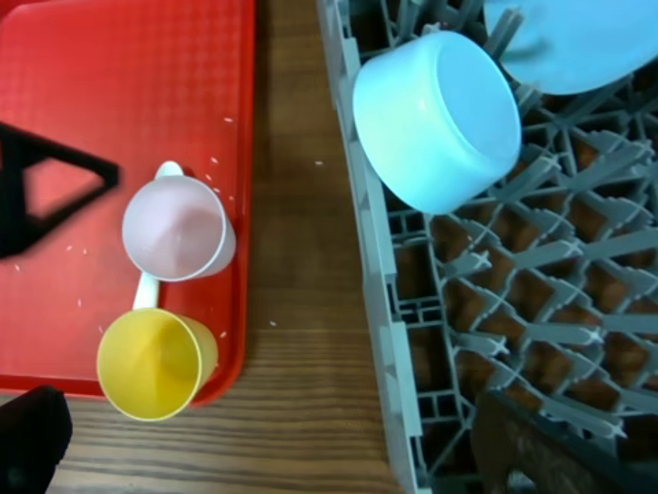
Is the right half of the image free of the yellow cup at (158, 347)?
Answer: yes
If you had to point to where the yellow cup at (158, 347) isn't, would you point left or right of centre?
Answer: right
